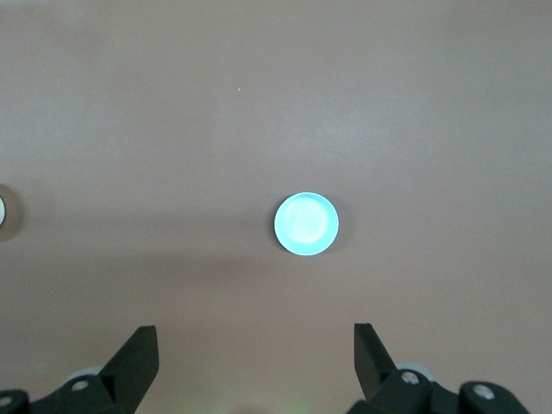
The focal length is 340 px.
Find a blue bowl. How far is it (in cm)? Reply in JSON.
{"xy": [305, 224], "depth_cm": 65.5}
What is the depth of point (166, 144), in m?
0.652
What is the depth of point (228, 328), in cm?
69.9
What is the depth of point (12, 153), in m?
0.657
